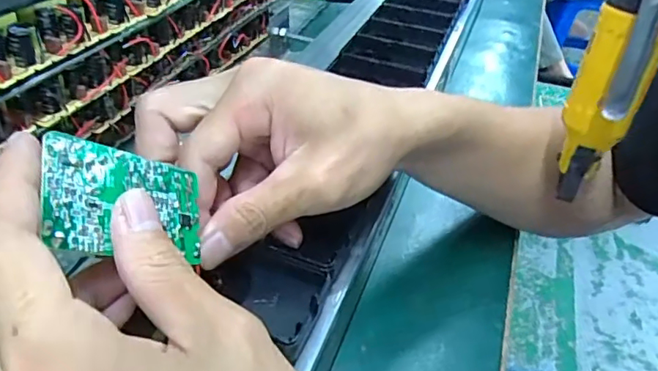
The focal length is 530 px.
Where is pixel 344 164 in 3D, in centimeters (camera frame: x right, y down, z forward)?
(0.7, -0.9, 23.1)

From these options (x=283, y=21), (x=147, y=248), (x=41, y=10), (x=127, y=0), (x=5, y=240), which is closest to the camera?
(x=5, y=240)

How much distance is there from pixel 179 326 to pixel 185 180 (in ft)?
0.24

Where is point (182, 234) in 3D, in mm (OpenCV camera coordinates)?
(-55, 18, 199)

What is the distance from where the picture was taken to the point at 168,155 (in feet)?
0.77

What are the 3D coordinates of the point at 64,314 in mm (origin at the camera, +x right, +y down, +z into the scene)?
(-61, 30, 123)

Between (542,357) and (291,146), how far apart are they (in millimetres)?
1186

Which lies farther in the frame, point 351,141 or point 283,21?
point 283,21

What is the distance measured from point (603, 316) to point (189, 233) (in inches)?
53.05

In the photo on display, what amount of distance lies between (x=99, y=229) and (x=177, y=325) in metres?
0.04

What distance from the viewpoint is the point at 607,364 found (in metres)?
1.21

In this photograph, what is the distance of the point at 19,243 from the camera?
0.13 m

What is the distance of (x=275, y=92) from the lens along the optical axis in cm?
22.3

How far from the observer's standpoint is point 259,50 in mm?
543

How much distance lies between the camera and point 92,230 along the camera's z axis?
0.17m

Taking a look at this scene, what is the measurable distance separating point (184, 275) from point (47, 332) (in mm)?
47

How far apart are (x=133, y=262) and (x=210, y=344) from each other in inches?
1.50

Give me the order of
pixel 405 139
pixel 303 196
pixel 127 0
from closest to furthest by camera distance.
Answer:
pixel 303 196, pixel 405 139, pixel 127 0

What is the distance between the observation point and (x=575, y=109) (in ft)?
0.93

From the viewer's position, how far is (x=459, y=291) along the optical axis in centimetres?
33.8

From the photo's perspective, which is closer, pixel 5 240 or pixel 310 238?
pixel 5 240

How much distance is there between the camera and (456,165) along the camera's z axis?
30.1cm

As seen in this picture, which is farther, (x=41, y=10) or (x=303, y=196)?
(x=41, y=10)
